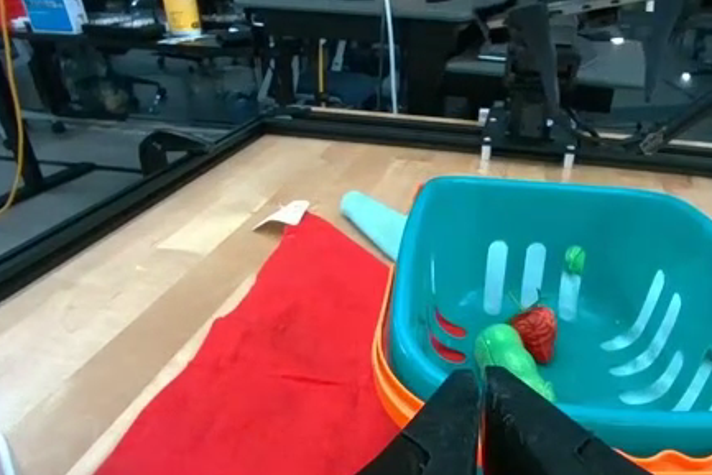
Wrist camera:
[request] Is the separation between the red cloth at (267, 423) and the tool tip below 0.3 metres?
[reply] yes
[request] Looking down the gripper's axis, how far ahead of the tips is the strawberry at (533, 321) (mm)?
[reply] approx. 208 millimetres
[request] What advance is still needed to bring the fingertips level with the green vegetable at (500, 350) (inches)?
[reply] approx. 6.6 inches
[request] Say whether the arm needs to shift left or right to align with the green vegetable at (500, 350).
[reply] right
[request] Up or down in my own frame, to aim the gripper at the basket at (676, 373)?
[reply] down
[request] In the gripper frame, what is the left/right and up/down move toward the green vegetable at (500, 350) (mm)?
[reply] right 27 millimetres; down 69 millimetres
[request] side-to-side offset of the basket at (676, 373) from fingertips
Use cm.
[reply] right 12.3 centimetres
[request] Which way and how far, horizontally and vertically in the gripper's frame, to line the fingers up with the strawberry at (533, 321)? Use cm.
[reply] right 5.2 centimetres; down 6.9 centimetres
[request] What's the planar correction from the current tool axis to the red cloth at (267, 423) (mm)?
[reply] left 95 millimetres; down 97 millimetres
